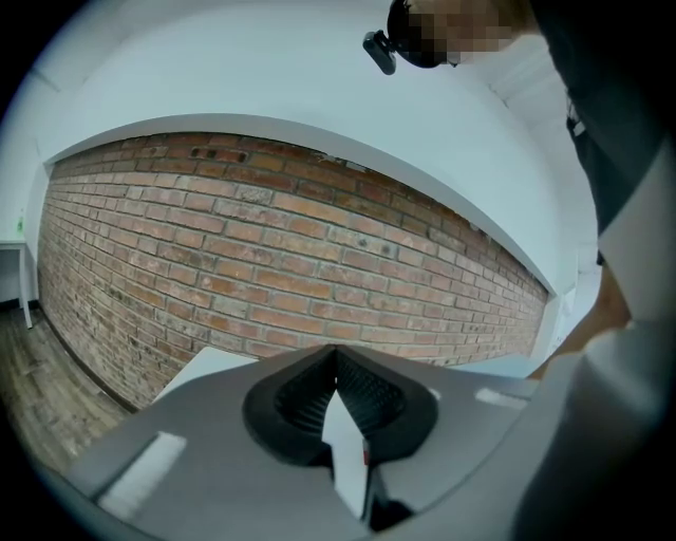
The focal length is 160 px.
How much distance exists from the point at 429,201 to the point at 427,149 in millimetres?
211

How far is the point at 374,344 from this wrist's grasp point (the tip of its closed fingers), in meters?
0.491

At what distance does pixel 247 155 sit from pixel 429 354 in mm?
1028

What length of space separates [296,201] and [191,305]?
0.473 meters

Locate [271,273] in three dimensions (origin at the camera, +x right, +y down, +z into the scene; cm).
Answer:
(-18.9, 1.0, 44.8)

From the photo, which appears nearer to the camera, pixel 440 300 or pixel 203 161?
pixel 203 161

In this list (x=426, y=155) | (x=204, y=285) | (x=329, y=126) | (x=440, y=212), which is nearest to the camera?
(x=329, y=126)

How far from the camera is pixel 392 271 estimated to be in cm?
52.5

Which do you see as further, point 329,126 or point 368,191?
point 368,191

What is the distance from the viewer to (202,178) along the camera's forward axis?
37.9 centimetres

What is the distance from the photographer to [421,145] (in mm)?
366

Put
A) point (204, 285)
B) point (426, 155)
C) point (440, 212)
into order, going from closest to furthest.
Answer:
1. point (426, 155)
2. point (204, 285)
3. point (440, 212)

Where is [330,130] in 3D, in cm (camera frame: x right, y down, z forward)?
(-1.5, -34.1, 31.5)

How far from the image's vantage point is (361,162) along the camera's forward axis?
41.7 centimetres

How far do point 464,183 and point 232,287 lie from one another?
2.664ft

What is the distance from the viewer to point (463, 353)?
64.9cm

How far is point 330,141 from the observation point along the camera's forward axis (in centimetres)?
35.2

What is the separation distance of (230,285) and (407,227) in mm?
609

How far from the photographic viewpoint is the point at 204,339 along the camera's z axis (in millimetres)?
411

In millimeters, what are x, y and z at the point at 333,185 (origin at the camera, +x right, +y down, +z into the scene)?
(-10, -266, 465)

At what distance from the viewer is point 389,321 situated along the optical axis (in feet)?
1.760

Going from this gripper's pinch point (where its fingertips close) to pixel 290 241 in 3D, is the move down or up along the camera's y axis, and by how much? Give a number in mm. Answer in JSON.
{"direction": "up", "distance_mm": 137}

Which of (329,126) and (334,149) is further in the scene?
(334,149)

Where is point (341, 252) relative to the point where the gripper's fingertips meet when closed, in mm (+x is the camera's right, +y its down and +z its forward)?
(8, -108, 376)

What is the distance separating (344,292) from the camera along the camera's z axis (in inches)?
19.53

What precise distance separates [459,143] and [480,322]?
856 mm

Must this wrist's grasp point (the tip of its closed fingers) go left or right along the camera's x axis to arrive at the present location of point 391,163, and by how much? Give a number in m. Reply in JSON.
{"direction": "right", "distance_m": 0.145}
